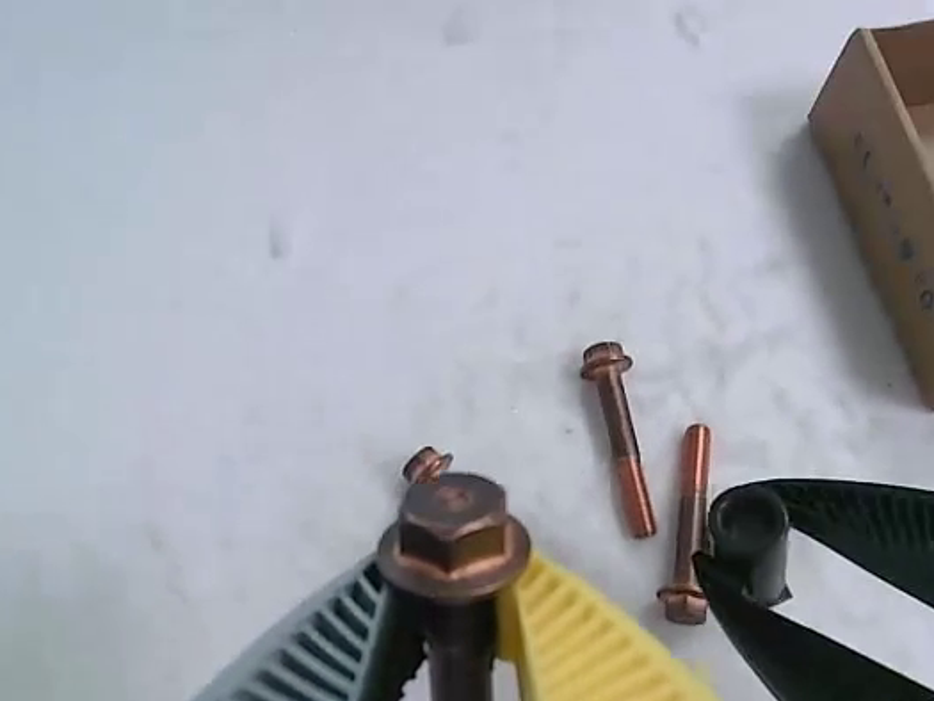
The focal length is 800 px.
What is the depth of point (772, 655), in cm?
18.4
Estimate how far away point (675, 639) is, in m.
0.295
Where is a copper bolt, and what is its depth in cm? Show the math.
Position in the image: (605, 360)
Edges: (602, 342), (630, 532)
Apparent span = sqrt((630 - 602)^2 + (532 - 342)^2) = 192 px
Actual span: about 7.9 cm
Depth = focal length * actual span / apparent span = 800 * 7.9 / 192 = 32.9 cm
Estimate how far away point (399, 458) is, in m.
0.322
